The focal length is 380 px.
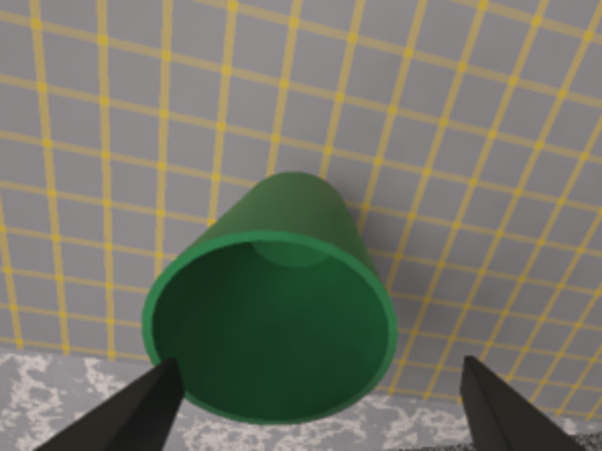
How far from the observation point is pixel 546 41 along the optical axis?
0.500 ft

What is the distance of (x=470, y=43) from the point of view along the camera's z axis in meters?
0.156

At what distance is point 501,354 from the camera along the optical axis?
0.768 ft

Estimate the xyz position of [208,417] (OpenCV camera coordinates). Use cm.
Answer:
(-5.8, 13.0, 27.6)

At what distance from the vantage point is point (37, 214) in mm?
212

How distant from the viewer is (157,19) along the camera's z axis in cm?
16.6

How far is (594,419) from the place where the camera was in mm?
256

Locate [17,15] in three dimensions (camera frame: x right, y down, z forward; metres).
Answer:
(-0.111, -0.085, 0.171)

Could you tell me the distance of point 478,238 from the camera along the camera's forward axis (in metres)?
0.198

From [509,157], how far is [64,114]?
0.209 meters

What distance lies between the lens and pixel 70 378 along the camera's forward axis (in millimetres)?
266
